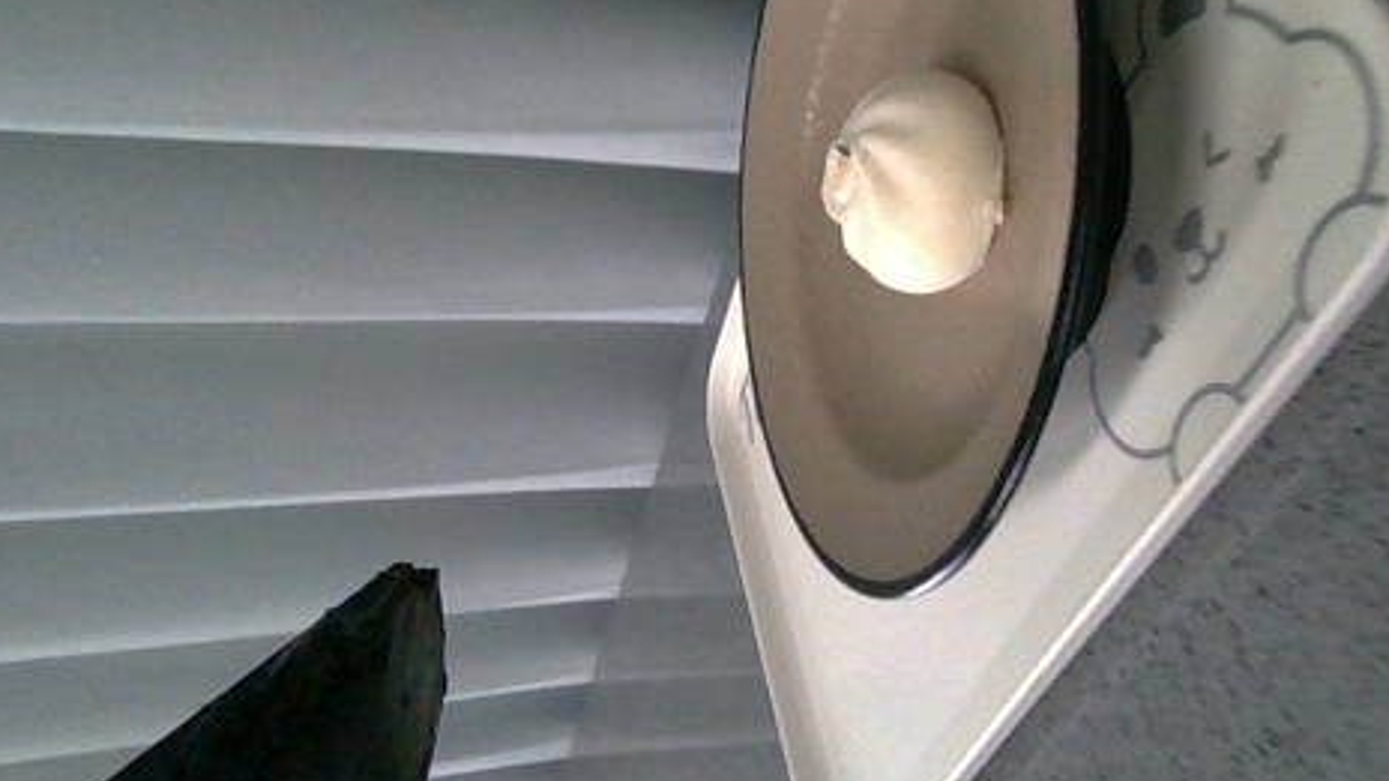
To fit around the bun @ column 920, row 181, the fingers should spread 4.8 centimeters.
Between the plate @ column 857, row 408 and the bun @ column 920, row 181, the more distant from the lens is the plate.
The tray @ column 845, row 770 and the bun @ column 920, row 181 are 25.4 centimeters apart.
